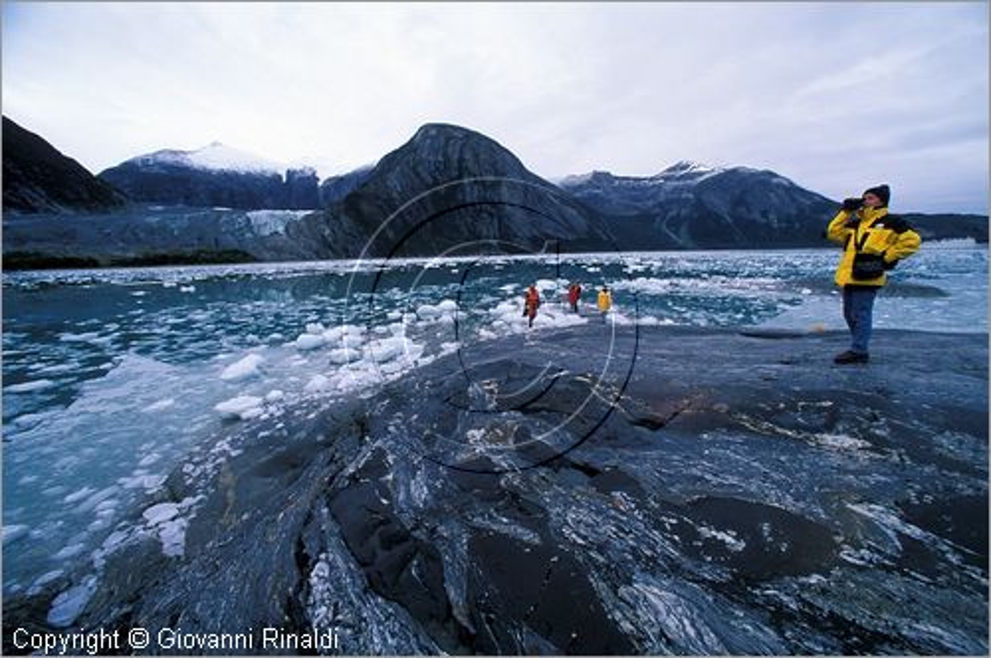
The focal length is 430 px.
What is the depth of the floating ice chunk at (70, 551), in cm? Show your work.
Opposite edges: (54, 556), (83, 548)
Real size ≈ 26.2 cm
Size in pixels = sqrt((83 - 54)^2 + (556 - 548)^2) = 30 px
Distance = focal length * real size / size in pixels = 430 * 26.2 / 30 = 375.5 cm
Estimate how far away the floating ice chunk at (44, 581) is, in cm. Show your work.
Opposite edges: (28, 590), (65, 578)
Real size ≈ 30.3 cm
Size in pixels = sqrt((65 - 28)^2 + (590 - 578)^2) = 39 px
Distance = focal length * real size / size in pixels = 430 * 30.3 / 39 = 334.1 cm
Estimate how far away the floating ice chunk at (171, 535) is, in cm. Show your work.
Opposite edges: (172, 520), (172, 556)
Real size ≈ 31.9 cm
Size in pixels = 556 - 520 = 36 px
Distance = focal length * real size / size in pixels = 430 * 31.9 / 36 = 381.0 cm
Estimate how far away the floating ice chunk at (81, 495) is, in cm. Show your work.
Opposite edges: (65, 502), (93, 489)
Real size ≈ 33.0 cm
Size in pixels = sqrt((93 - 65)^2 + (502 - 489)^2) = 31 px
Distance = focal length * real size / size in pixels = 430 * 33.0 / 31 = 457.7 cm
